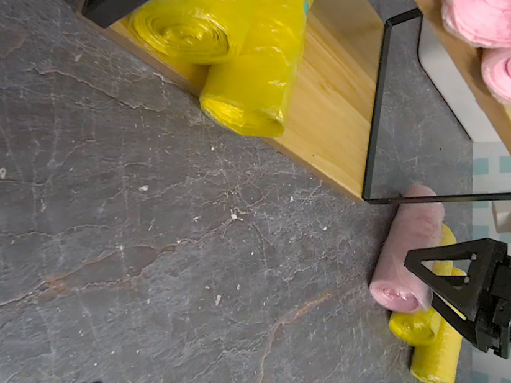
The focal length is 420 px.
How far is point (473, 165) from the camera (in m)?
0.706
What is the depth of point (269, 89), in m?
0.254
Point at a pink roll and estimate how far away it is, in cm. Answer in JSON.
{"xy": [398, 291], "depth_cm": 41.0}
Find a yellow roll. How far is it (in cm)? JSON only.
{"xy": [195, 22], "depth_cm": 21.8}
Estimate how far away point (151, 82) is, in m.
0.253
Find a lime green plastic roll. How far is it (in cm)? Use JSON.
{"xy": [249, 84], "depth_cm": 25.0}
